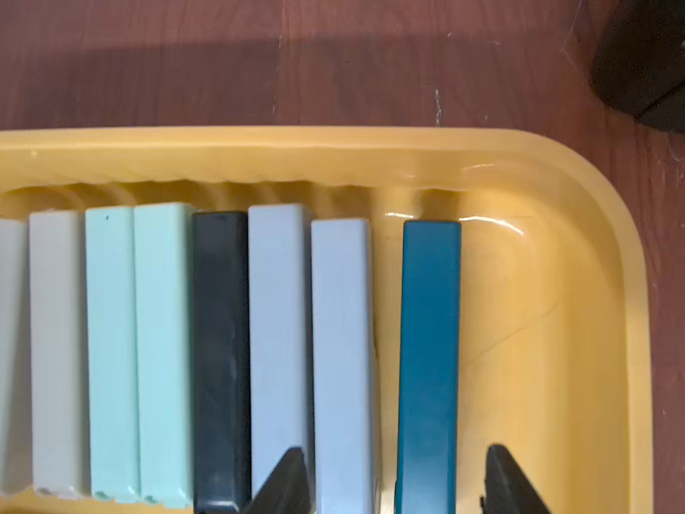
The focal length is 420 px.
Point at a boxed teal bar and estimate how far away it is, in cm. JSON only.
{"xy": [429, 379], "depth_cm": 19.2}
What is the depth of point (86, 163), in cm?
19.9
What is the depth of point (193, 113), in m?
0.25
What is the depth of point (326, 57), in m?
0.24
